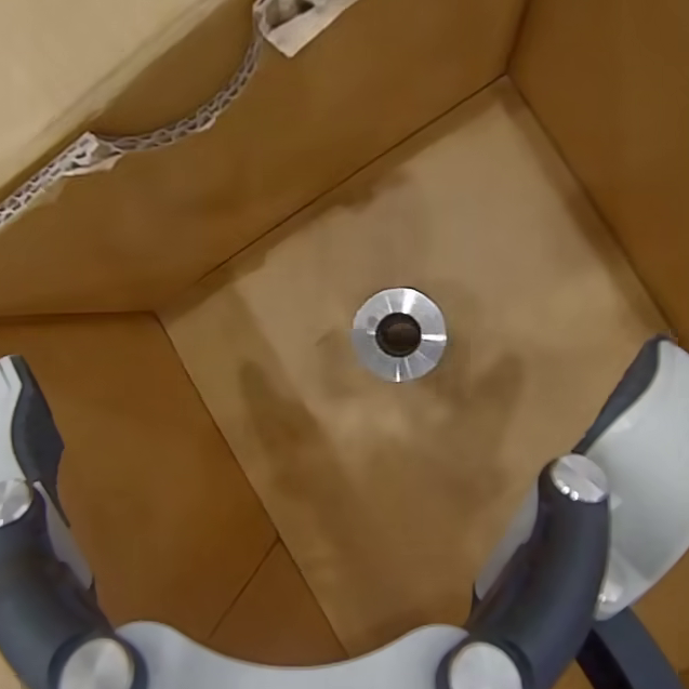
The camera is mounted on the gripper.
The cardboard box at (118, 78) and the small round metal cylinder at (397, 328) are 13.6cm apart.
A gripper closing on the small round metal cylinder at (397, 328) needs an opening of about 3.7cm.
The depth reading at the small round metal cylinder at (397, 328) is 21.2cm.
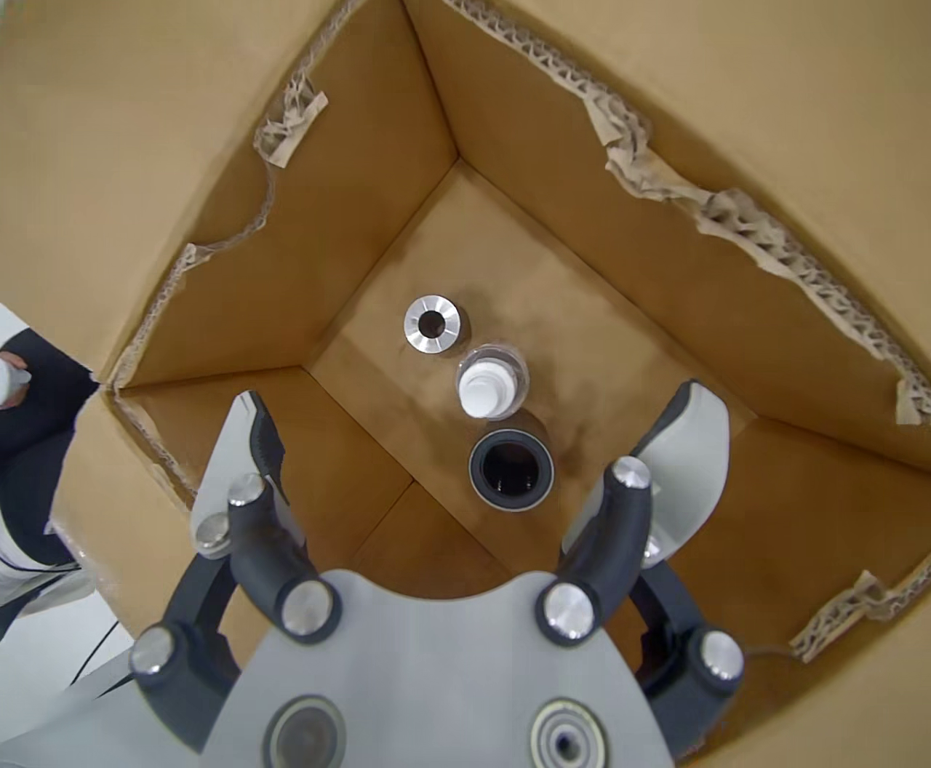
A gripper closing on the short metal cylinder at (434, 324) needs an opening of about 3.9cm.
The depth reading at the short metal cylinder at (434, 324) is 23.4cm.
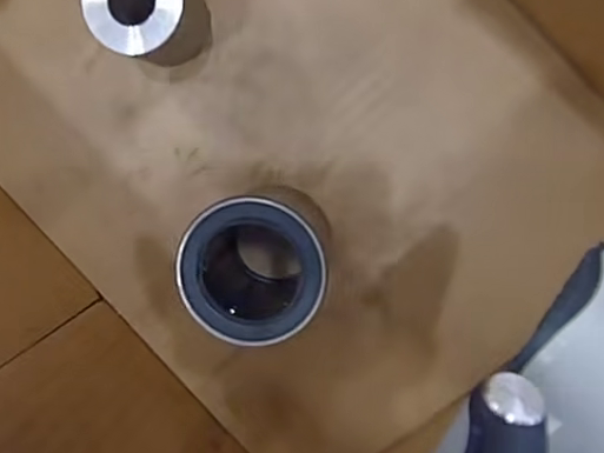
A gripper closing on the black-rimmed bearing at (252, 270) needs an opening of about 5.0cm.
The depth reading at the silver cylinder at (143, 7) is 20.9cm.
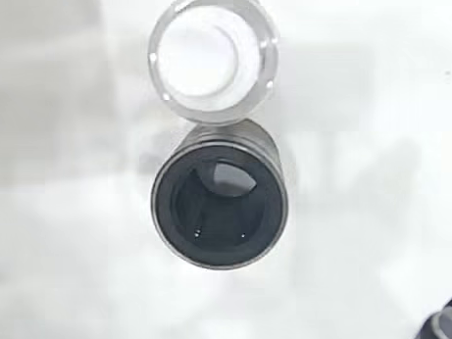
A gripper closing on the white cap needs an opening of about 2.5cm.
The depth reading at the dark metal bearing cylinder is 24.4cm.
